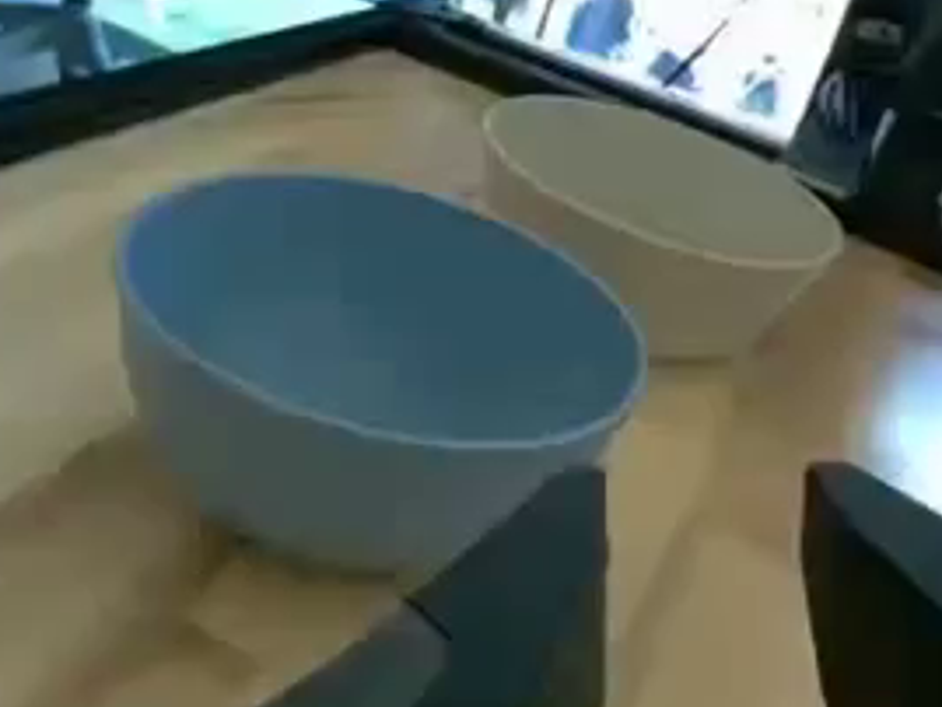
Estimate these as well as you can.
Give me the width of the light blue bowl near x=379, y=355, please.
[A] 0.122 metres [B] 0.072 metres
-> [A]
Order the light blue bowl near x=379, y=355 and the grey-beige bowl near x=723, y=211 by distance to the camera: which is closest?
[A] the grey-beige bowl [B] the light blue bowl
-> [B]
